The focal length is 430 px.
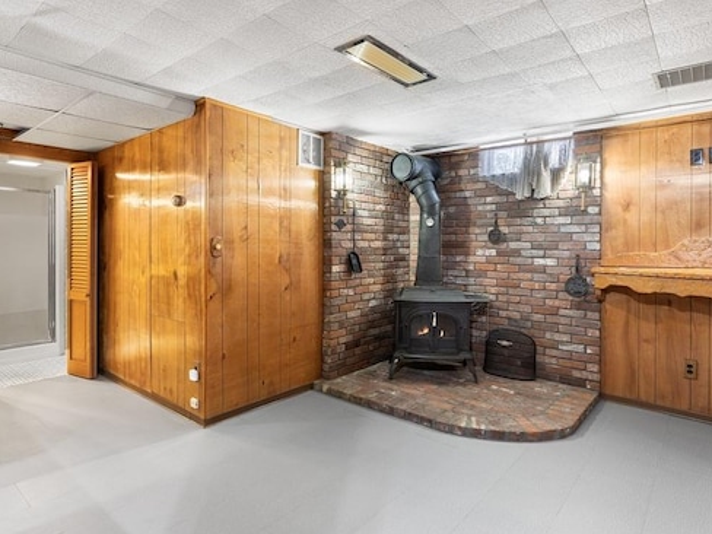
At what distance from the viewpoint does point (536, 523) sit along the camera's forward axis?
2259 millimetres

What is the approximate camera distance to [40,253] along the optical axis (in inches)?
226

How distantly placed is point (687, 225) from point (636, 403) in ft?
5.19

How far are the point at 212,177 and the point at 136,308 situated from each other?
5.51 ft

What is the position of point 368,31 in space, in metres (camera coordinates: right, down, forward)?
(0.06, -1.24, 2.22)

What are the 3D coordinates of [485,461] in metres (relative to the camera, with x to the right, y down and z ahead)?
(0.84, 1.27, 2.87)

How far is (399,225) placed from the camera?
5018 mm

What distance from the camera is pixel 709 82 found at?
9.40 feet

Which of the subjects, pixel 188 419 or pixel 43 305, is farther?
pixel 43 305

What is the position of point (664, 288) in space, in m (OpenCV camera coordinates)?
(2.35, 0.16, 3.34)

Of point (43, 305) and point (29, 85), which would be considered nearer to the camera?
point (29, 85)

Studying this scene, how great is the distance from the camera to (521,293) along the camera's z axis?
4.46m

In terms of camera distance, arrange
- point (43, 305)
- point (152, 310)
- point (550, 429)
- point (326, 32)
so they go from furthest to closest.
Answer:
point (43, 305) → point (152, 310) → point (550, 429) → point (326, 32)

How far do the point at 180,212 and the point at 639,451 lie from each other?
3.85 m

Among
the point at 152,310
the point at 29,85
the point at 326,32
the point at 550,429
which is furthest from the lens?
the point at 152,310

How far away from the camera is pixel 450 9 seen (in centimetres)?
202

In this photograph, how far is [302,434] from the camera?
325cm

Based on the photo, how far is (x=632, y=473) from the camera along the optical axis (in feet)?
9.05

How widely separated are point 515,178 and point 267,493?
3.64 metres

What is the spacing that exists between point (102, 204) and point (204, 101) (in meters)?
2.15

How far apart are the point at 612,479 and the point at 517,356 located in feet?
5.70

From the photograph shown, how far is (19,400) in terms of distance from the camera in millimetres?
3853

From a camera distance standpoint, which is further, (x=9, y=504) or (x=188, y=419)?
(x=188, y=419)
